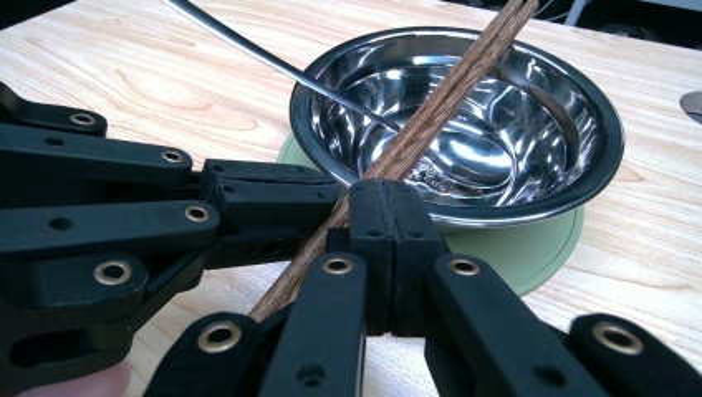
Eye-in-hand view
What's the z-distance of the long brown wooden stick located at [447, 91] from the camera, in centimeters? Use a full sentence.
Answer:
Measured from the camera, the long brown wooden stick located at [447, 91] is 14.1 centimeters away.
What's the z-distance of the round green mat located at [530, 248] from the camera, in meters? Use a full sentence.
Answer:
The z-distance from the camera to the round green mat located at [530, 248] is 0.161 meters.
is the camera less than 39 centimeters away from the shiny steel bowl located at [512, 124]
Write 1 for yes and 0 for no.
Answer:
1
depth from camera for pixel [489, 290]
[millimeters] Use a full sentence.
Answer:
The camera sees pixel [489, 290] at a depth of 55 millimeters.
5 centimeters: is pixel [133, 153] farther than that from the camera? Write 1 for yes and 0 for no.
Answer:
1
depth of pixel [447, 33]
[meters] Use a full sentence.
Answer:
From where the picture was taken, pixel [447, 33] is about 0.196 meters away.
